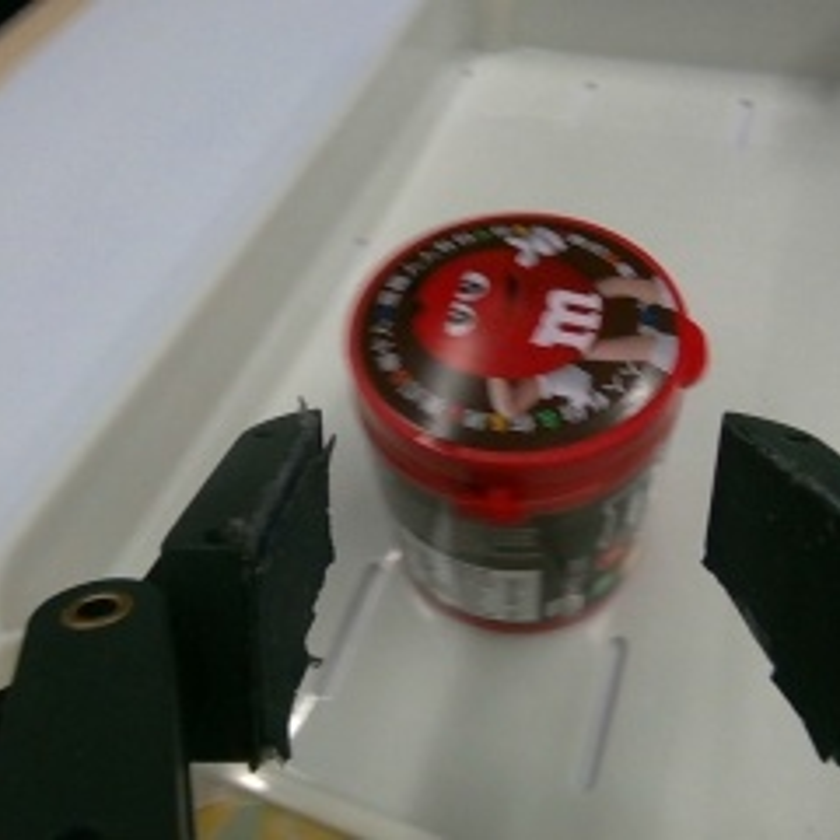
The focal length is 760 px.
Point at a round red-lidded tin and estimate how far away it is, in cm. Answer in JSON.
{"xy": [530, 344], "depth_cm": 13.4}
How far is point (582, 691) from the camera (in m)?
0.176
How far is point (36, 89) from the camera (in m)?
0.372
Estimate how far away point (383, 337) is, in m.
0.138
